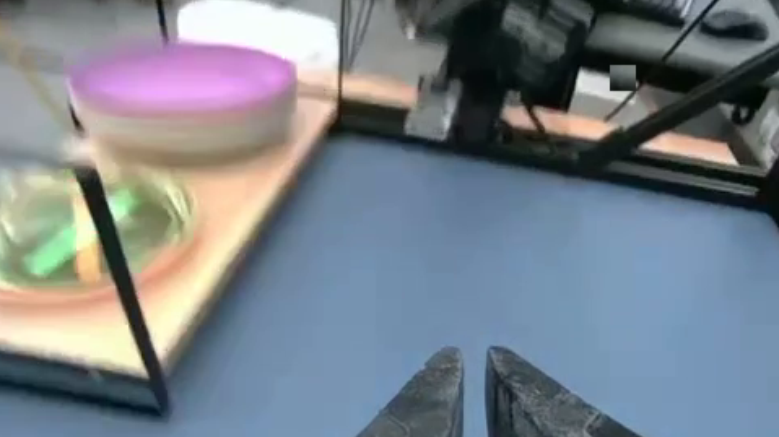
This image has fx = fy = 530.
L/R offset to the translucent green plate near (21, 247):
Left: 11.4 in.
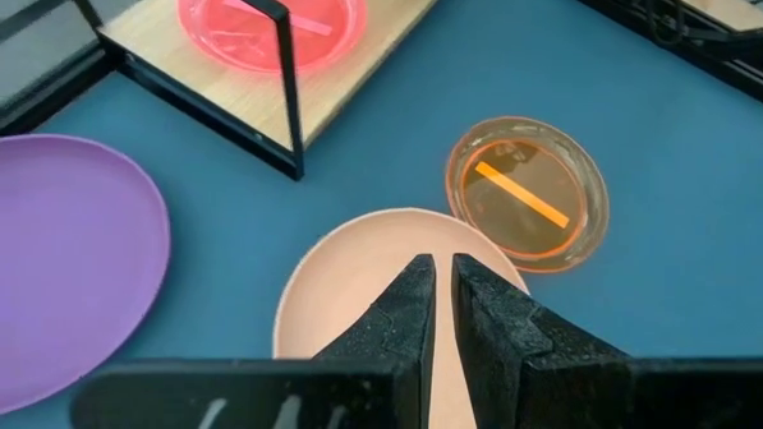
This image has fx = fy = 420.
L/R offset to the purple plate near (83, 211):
Left: 10.3 in.
